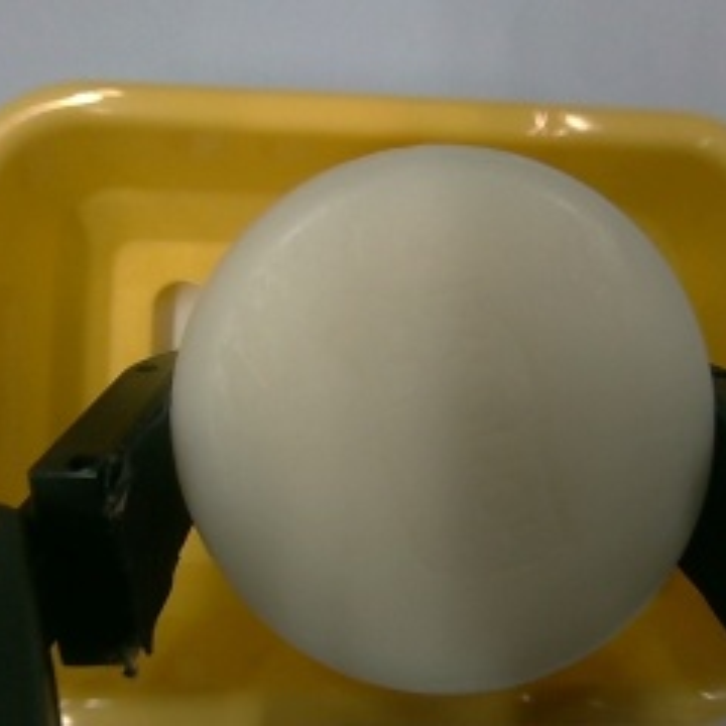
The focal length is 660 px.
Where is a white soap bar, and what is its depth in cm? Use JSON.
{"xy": [443, 391], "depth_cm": 6.6}
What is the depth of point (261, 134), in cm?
9.6
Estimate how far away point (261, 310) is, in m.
0.07
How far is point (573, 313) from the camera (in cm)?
6.6
